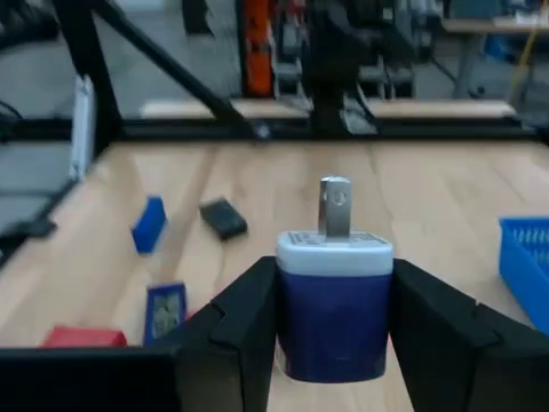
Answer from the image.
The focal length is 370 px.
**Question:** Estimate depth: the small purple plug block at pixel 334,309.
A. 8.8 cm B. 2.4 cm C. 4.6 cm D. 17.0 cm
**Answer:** A

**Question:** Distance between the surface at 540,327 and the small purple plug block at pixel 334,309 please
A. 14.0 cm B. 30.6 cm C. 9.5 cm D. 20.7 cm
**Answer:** B

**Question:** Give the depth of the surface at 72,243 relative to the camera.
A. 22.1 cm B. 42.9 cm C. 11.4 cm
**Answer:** B

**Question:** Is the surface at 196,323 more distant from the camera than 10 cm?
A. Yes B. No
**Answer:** B

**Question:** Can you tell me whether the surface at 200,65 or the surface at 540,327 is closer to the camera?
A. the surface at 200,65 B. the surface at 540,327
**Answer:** B

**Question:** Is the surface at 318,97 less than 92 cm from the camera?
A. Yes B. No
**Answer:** A

